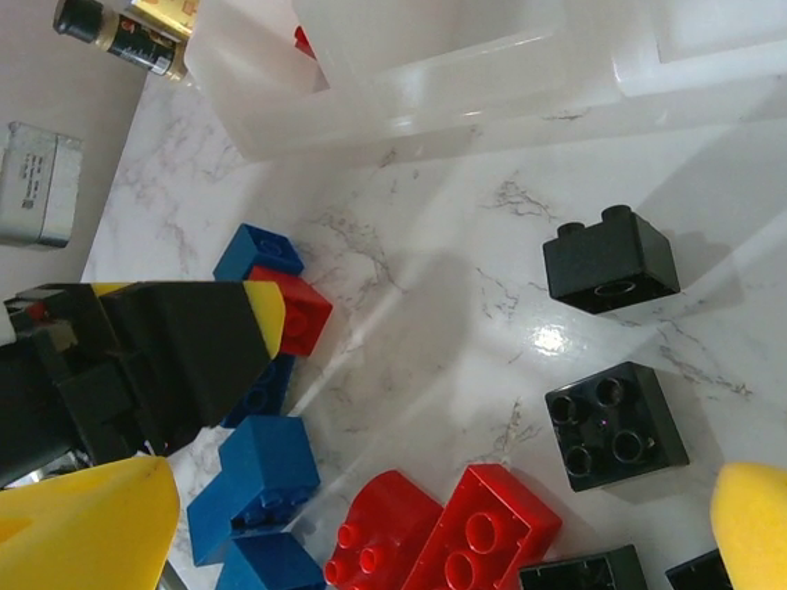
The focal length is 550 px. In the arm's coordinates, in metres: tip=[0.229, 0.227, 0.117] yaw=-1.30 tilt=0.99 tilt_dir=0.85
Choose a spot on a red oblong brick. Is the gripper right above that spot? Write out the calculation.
Red oblong brick: pixel (478, 544)
Where the gripper would land: (664, 482)
Gap right in the picture ≈ -0.056 m
Gap up in the picture ≈ -0.020 m
Picture right, in the arm's axes = (cos(yaw), sin(yaw)) = (cos(-1.30), sin(-1.30)) = (0.267, -0.964)
Picture up, in the arm's axes = (-sin(yaw), cos(yaw)) = (0.964, 0.267)
Move = gap right × picture right + gap up × picture up = -0.056 × (0.267, -0.964) + (-0.020) × (0.964, 0.267) = (-0.034, 0.049) m
Goal = tip + move = (0.229, 0.227) + (-0.034, 0.049) = (0.195, 0.276) m
Distance to move = √((-0.034)² + 0.049²) = 0.060 m
Lined up (within 0.02 m)? 0.060 ≥ 0.02, so no
